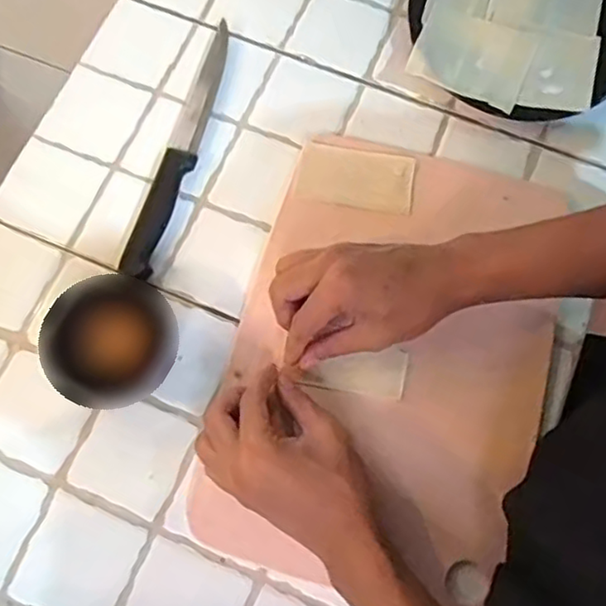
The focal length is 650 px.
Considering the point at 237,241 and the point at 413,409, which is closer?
the point at 413,409

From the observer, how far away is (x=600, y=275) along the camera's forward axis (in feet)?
1.337

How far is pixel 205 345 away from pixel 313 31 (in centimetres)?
31.0

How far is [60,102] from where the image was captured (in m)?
0.577

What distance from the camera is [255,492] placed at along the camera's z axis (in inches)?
17.04

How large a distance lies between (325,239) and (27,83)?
4.544ft

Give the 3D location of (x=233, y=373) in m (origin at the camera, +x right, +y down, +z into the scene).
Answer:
(-0.053, 0.054, 0.493)

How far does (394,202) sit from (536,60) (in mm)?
191

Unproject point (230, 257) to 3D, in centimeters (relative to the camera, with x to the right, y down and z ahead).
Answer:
(-6.0, -3.7, 53.7)

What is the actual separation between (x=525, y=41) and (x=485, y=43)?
3.6cm

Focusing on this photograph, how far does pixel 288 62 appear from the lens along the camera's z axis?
59.4 cm

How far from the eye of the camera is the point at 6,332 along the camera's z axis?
1.684 feet

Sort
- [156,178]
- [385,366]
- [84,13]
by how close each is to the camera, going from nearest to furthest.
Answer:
[385,366] < [156,178] < [84,13]

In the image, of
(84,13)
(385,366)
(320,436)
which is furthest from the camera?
(84,13)

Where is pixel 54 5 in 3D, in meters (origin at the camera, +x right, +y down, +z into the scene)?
(-0.669, -0.800, 1.739)

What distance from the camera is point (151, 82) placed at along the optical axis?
1.908 feet

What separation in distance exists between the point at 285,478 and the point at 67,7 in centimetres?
174.0

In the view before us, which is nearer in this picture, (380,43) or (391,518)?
(391,518)

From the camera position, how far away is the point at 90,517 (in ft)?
1.546

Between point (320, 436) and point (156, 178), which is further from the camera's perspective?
point (156, 178)

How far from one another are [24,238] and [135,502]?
236 mm

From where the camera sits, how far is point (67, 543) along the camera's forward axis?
0.466 meters

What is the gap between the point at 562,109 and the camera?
549mm
